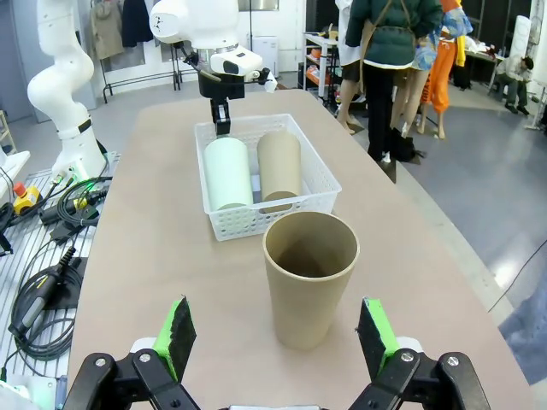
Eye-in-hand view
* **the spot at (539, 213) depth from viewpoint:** 182 cm
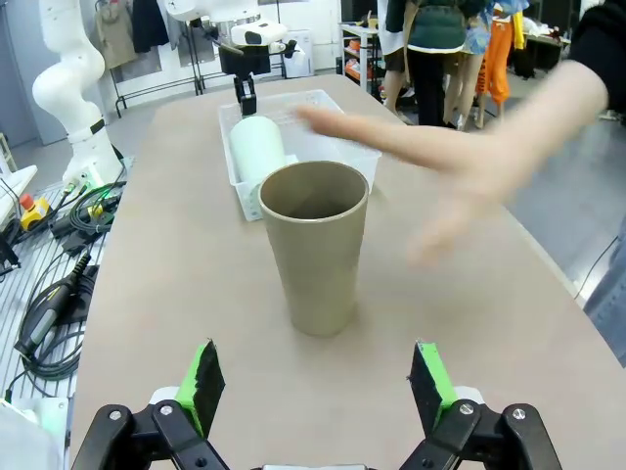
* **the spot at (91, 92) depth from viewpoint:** 299 cm
